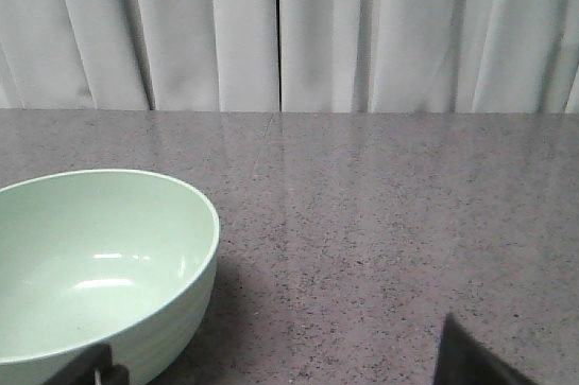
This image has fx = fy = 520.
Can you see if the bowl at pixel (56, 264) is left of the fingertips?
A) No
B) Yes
B)
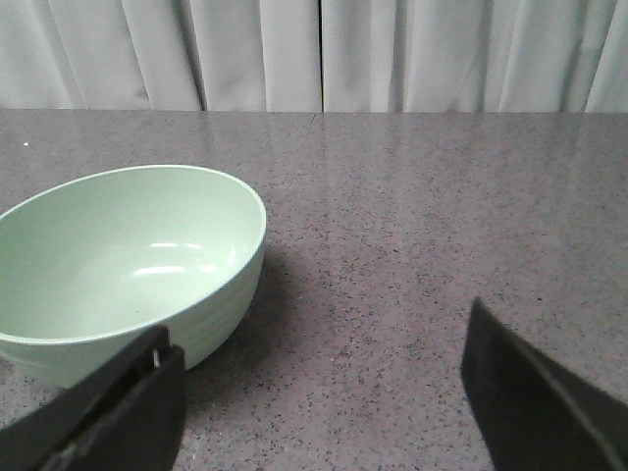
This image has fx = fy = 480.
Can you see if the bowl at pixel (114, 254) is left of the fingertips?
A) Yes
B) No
A)
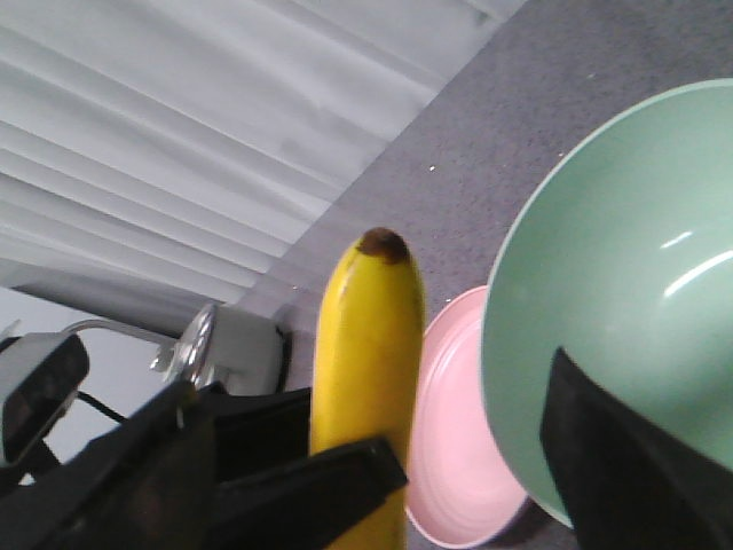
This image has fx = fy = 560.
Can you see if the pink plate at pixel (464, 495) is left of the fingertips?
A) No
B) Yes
A)
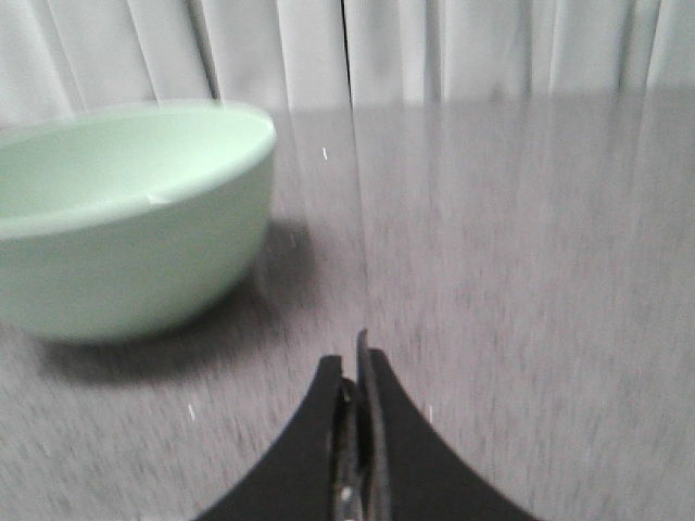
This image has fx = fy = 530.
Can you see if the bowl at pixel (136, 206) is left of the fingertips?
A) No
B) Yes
B)
